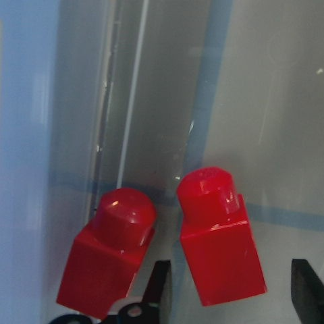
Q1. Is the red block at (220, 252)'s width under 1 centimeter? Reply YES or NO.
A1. NO

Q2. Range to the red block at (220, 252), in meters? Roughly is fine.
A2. 0.14 meters

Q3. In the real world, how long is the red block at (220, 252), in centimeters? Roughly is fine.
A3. 6 centimeters

